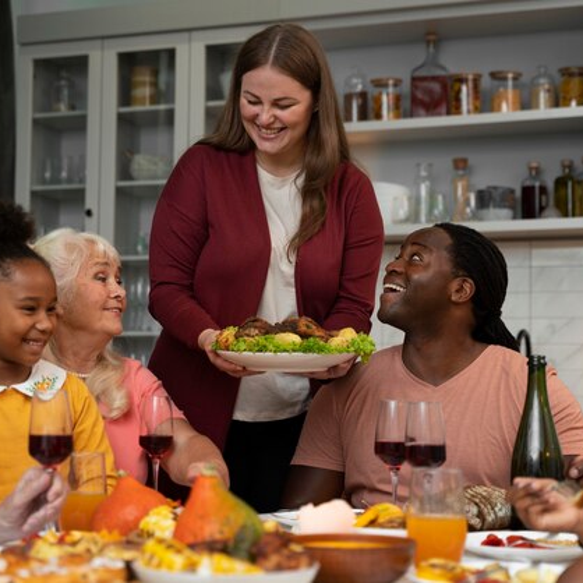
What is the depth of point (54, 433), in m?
1.51
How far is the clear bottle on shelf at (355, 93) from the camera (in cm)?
420.7
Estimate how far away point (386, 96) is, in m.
4.18
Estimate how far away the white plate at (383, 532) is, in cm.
158.7
